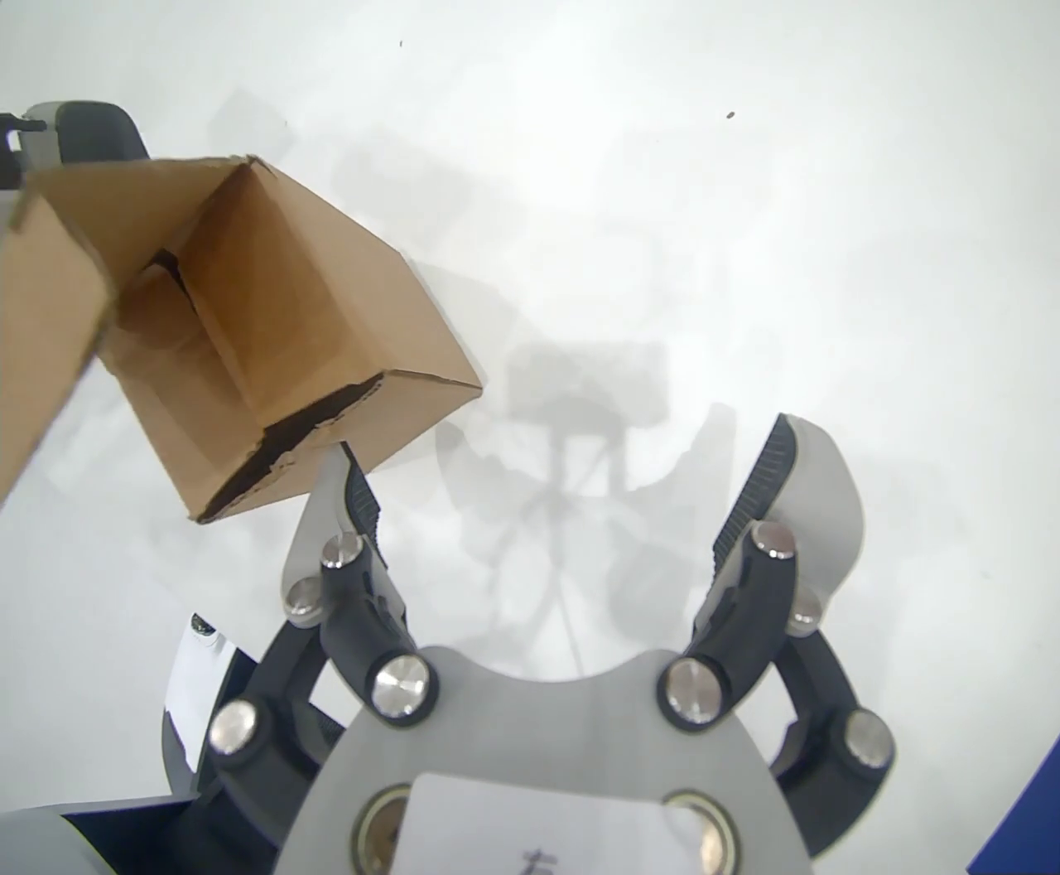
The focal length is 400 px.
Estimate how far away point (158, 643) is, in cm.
90.0
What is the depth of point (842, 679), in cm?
6.9
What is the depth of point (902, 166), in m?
0.15
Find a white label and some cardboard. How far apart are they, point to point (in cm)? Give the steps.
White label: pixel (469, 828), depth ≈ 4.3 cm
Cardboard: pixel (259, 332), depth ≈ 11.4 cm
Offset across the image ≈ 10.5 cm
Depth offset = 11.4 - 4.3 = 7.1 cm
Straight-line distance = √(offset across the image² + depth offset²) = √(10.5² + 7.1²) = 12.7 cm
